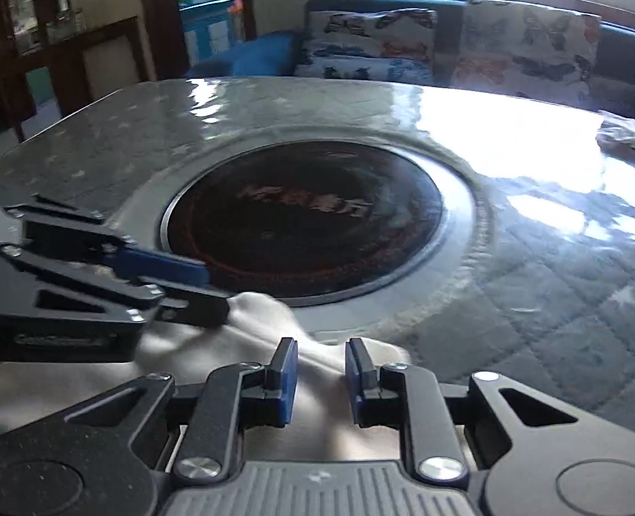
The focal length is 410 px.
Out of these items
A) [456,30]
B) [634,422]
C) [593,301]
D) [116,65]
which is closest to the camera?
[634,422]

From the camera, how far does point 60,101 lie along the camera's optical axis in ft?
8.713

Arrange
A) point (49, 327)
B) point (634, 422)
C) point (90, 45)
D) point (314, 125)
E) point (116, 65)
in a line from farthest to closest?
point (116, 65)
point (90, 45)
point (314, 125)
point (634, 422)
point (49, 327)

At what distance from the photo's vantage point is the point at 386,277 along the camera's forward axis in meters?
0.258

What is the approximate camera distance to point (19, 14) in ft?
9.840

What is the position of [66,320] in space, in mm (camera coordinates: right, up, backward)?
(-83, -21, -117)

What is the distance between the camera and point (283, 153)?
16.32 inches

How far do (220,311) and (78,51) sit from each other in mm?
2951

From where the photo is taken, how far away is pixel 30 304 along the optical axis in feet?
0.362

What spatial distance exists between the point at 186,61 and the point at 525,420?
3.090m

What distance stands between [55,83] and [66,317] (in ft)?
11.049

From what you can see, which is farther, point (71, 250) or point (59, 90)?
point (59, 90)

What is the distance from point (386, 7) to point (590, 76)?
0.980m

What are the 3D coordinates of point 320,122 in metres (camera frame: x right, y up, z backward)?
(0.004, 0.160, -0.471)

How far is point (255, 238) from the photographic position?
11.99 inches

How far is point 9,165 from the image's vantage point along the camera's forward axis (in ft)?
1.699

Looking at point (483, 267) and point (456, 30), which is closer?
point (483, 267)

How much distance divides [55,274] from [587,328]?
0.267m

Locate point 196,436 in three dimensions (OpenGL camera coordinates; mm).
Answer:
(-21, -31, -64)

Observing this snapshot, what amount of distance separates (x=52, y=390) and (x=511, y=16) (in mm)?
1876

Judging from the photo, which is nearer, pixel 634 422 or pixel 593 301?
pixel 634 422

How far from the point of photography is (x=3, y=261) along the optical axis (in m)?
0.120

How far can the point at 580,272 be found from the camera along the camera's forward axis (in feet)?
0.773
